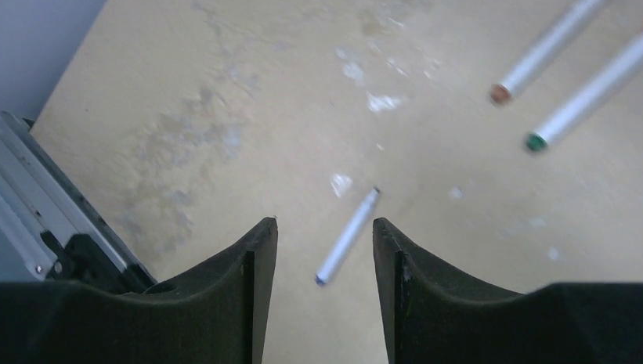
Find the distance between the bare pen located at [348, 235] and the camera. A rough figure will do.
Approximately 26 centimetres.

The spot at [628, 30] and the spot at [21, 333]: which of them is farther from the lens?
Probably the spot at [628, 30].

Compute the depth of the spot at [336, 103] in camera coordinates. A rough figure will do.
The camera is 27 centimetres from the spot at [336, 103].

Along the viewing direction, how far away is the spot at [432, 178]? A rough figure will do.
It's roughly 24 centimetres from the lens.

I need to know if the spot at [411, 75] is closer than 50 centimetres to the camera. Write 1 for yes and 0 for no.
1

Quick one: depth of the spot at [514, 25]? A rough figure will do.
It's roughly 23 centimetres from the lens.

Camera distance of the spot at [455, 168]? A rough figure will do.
24 centimetres, roughly.

